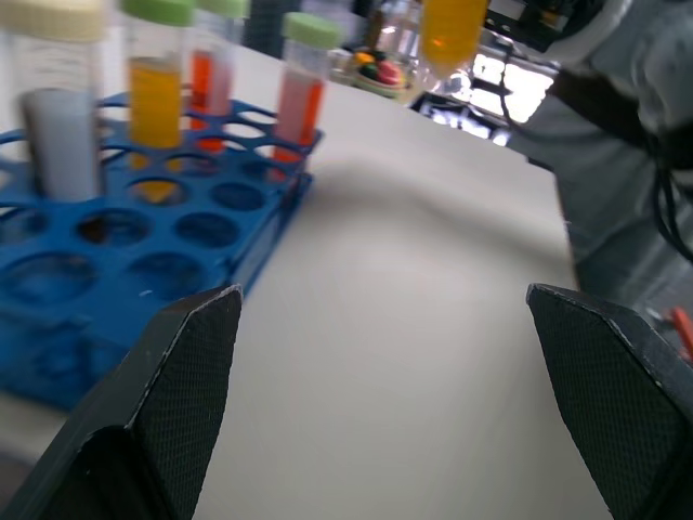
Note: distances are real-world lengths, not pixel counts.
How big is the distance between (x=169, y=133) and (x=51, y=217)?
0.305ft

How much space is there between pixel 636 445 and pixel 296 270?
215mm

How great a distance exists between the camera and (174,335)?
6.8cm

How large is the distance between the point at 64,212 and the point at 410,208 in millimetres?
265

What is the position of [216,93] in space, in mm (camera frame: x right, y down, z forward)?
(-93, -120, 300)

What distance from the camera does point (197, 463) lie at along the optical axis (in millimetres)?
73

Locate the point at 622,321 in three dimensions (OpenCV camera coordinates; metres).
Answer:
(0.046, 0.010, 0.072)

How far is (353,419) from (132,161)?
0.184m

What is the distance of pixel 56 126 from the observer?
0.167 meters

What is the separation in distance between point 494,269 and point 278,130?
190 mm

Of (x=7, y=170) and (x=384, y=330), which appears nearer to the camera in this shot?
(x=7, y=170)

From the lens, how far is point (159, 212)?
0.625 ft

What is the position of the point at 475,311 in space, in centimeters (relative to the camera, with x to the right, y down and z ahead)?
(8.3, 3.2, 27.8)

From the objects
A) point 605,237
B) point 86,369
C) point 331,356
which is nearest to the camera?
point 86,369

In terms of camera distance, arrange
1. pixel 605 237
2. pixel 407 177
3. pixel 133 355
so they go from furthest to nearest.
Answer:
pixel 605 237, pixel 407 177, pixel 133 355

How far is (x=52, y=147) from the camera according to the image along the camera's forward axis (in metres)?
0.171

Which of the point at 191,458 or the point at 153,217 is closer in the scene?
the point at 191,458

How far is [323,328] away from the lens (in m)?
0.230

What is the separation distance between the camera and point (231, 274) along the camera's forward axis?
18.6cm

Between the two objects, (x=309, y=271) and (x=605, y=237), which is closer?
(x=309, y=271)

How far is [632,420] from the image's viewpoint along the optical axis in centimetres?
6.5

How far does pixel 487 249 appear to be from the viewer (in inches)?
13.89

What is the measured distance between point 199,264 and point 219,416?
0.320 feet
